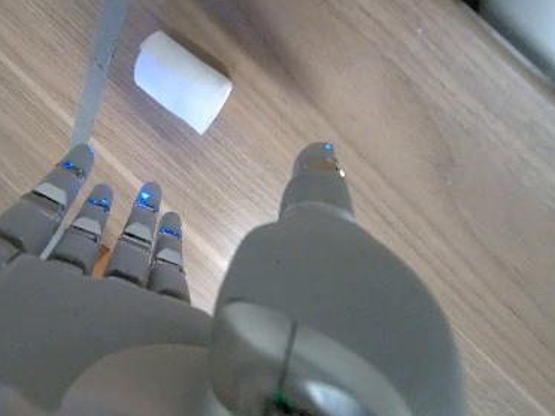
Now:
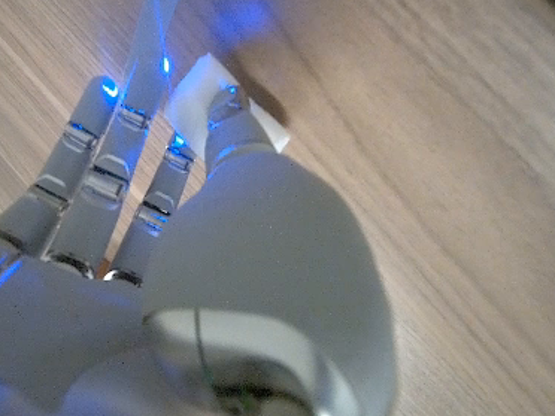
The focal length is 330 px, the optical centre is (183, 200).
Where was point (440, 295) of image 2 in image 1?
[361, 193]
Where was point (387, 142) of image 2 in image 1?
[309, 71]
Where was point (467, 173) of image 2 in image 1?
[366, 87]
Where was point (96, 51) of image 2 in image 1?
[67, 25]
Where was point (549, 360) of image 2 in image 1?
[436, 227]
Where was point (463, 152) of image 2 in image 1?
[361, 70]
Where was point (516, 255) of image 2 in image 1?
[405, 146]
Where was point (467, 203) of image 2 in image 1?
[369, 111]
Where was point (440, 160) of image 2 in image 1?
[347, 79]
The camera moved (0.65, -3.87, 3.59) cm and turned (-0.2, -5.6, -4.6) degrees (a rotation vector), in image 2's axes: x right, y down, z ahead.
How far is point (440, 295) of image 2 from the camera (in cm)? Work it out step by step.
Match in image 1: (361, 193)
Lens distortion: small, but non-square pixels can throw off triangulation
Depth by eye ~ 16.5 cm
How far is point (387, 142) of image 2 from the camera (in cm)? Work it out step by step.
Match in image 1: (309, 71)
Lens distortion: small, but non-square pixels can throw off triangulation
Depth by eye ~ 14.6 cm
